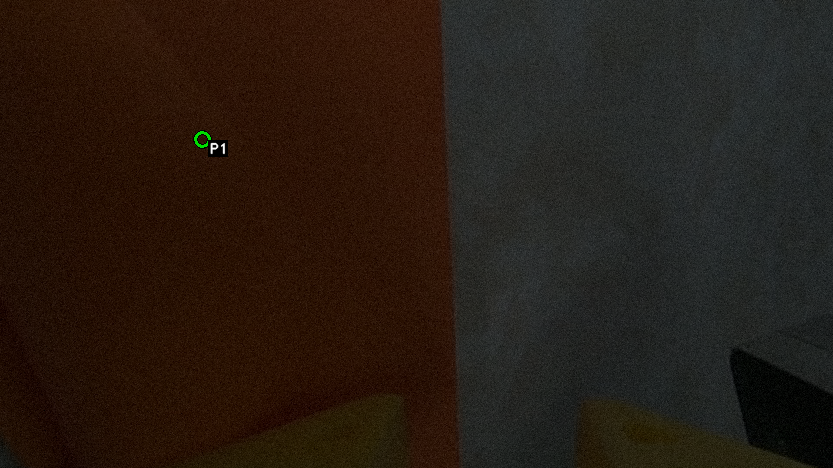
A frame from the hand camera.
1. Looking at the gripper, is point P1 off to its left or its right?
left
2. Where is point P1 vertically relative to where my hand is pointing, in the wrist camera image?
1.7 inches up
